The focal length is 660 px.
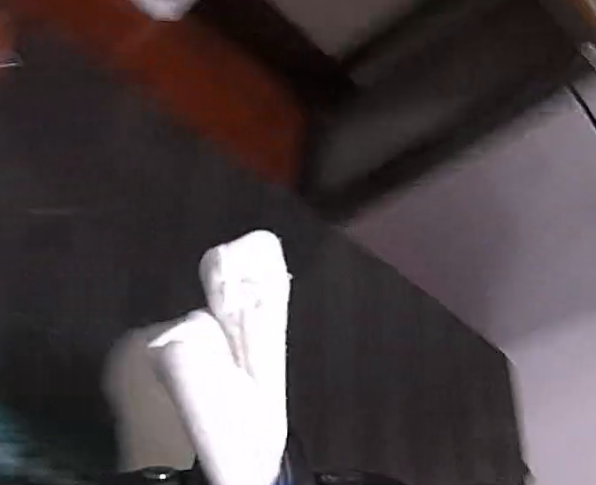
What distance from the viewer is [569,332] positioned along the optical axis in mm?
1370

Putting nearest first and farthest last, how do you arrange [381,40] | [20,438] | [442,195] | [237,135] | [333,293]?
[20,438] → [333,293] → [442,195] → [237,135] → [381,40]

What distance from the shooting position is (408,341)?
522mm

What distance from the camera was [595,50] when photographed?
3.061 feet

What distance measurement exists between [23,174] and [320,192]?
100.5 cm

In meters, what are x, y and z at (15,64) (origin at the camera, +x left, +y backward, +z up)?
(0.156, -0.338, 0.102)

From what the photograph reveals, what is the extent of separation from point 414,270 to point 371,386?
2.873ft

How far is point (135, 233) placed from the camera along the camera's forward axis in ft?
1.167

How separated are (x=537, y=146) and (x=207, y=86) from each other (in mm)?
685

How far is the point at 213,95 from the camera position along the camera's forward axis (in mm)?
1362

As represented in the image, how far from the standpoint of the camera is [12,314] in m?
0.276

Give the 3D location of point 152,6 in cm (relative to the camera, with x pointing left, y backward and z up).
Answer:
(30.2, -132.5, 50.7)

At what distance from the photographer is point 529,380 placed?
1.392m

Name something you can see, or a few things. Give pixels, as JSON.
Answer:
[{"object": "white garment", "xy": [237, 352]}]

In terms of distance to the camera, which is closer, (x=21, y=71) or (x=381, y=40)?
(x=21, y=71)

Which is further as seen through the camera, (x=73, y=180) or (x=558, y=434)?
(x=558, y=434)

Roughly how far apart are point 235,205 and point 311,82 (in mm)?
1236

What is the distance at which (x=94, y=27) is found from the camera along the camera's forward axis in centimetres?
118.5
